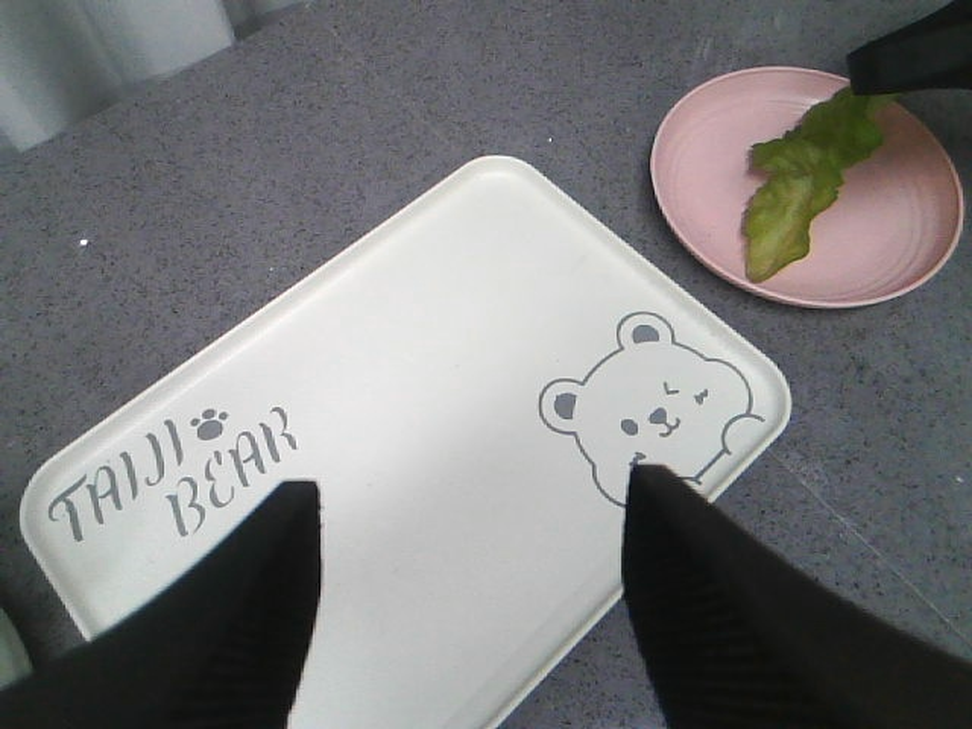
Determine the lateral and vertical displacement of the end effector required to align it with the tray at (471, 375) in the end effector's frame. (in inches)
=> Right by 0.4 inches / down by 4.5 inches.
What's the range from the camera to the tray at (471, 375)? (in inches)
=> Roughly 17.6 inches.
